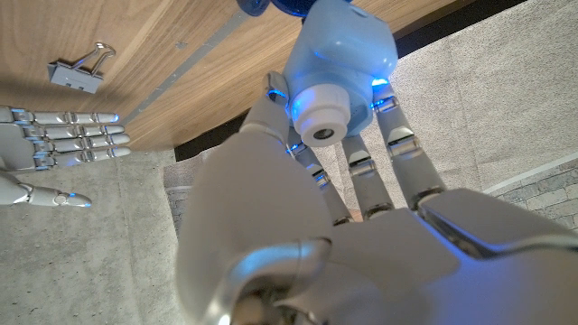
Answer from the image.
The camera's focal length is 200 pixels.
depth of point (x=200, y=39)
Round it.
12 in.
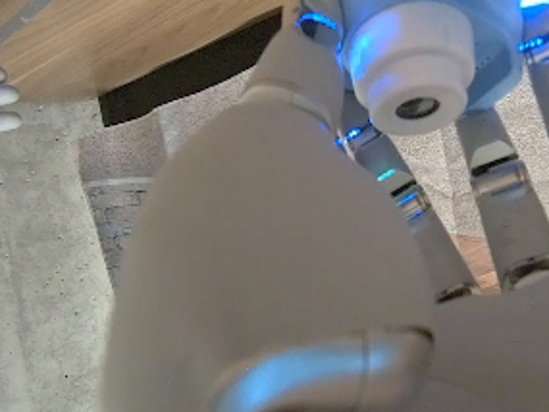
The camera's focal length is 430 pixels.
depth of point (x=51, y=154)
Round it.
36 in.
